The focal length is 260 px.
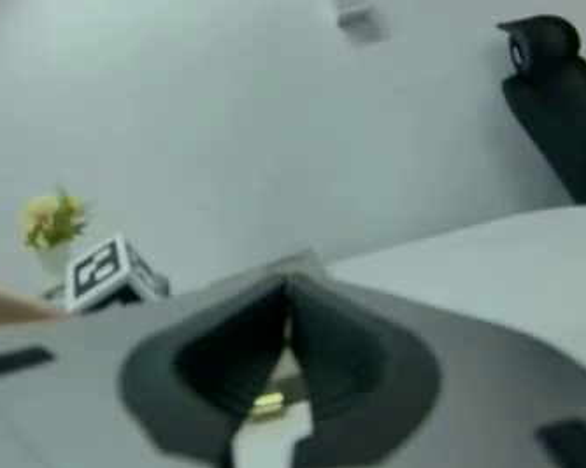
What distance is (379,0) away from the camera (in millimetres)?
508

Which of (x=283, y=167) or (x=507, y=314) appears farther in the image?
(x=283, y=167)

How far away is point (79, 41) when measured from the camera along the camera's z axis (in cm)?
50.7

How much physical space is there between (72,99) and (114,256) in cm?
68.3

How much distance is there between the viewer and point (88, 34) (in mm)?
503

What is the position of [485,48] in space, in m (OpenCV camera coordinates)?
(0.582, -0.497, 0.543)

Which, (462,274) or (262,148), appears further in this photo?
(262,148)

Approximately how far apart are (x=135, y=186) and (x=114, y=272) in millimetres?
497

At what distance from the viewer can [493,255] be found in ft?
1.26

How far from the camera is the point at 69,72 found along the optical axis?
1.738 ft

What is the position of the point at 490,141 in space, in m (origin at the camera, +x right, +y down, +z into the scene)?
(0.554, -0.221, 0.607)

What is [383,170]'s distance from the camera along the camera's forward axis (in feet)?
2.02

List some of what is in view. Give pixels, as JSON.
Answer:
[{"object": "black office chair", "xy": [579, 127]}]

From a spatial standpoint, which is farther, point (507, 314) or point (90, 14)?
point (90, 14)

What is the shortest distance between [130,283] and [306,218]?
0.47 m

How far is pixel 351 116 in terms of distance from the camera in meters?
0.58

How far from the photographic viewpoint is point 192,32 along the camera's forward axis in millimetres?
519

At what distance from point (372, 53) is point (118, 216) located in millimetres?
793
